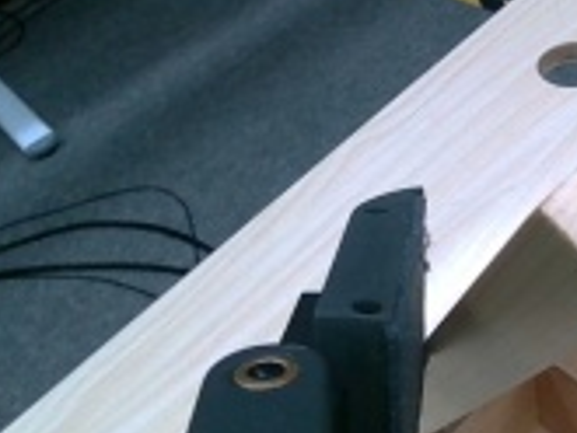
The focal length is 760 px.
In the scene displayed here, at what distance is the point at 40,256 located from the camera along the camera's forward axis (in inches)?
59.04

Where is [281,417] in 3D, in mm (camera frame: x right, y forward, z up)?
(0, 65, -17)

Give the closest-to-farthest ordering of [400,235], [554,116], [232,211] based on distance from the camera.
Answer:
[400,235], [554,116], [232,211]

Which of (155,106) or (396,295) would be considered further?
(155,106)

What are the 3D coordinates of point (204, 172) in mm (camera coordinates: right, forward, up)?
(-150, 1528, 84)

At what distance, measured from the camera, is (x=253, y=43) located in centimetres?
179.9

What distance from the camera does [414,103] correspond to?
51.1cm

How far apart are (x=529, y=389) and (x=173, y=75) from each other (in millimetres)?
1581

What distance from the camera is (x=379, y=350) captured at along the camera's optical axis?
75 millimetres

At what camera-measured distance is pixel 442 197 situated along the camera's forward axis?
0.446m

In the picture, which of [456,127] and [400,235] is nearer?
[400,235]

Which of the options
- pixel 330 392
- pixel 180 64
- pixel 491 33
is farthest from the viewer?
pixel 180 64

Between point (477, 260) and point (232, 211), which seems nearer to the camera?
point (477, 260)

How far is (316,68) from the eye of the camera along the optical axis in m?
1.669

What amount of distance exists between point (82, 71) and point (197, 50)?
0.906 feet

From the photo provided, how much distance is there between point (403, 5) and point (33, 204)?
885mm

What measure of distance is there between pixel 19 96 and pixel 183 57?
0.375 meters

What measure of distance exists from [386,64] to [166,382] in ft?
4.231

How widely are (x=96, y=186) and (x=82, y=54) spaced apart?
0.508 m

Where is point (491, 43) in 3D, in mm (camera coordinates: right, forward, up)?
(146, 533, 126)

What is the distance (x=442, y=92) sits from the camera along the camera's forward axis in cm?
51.0

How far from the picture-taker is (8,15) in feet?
7.020

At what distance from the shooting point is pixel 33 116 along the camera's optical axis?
5.729 feet
